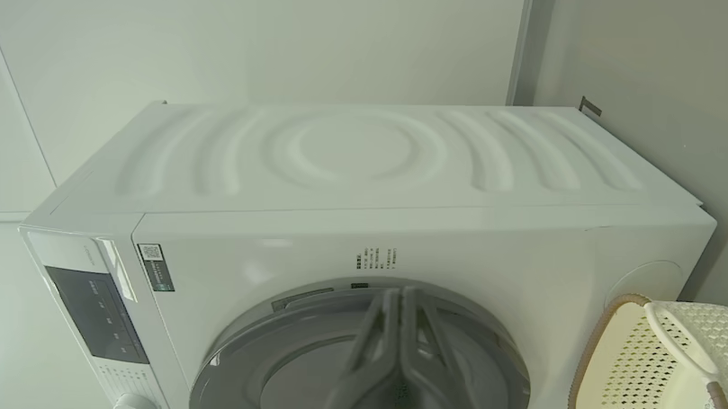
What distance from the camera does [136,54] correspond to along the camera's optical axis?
984 mm

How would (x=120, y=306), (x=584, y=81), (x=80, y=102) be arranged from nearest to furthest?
(x=120, y=306), (x=584, y=81), (x=80, y=102)

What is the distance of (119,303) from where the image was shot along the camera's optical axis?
507mm

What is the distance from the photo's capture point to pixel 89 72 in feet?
3.276

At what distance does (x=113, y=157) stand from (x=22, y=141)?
0.643 metres

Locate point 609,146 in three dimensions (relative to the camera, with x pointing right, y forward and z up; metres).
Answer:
(0.391, 0.681, 0.093)

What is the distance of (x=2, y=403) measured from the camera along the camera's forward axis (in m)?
1.435

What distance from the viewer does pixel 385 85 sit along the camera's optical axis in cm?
102.8

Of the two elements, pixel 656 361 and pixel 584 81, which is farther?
pixel 584 81

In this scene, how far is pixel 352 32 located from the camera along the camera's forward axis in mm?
977

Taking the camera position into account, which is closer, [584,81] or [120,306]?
[120,306]

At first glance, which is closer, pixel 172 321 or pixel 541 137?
pixel 172 321

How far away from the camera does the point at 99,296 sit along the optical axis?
19.78 inches

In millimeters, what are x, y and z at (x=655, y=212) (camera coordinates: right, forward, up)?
(355, 509, -9)

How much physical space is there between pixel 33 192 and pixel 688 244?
1340 mm

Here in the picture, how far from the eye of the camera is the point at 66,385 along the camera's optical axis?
4.608 ft

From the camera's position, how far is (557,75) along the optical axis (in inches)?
39.04

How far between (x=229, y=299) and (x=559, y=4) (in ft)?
3.050

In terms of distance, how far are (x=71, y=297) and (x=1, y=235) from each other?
892 mm

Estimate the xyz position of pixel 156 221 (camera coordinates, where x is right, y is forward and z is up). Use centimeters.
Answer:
(-21.4, 47.7, -1.9)

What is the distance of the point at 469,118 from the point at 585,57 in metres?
0.323

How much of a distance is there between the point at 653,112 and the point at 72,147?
1.181 metres

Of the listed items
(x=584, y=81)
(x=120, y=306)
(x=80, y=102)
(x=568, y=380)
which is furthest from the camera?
(x=80, y=102)
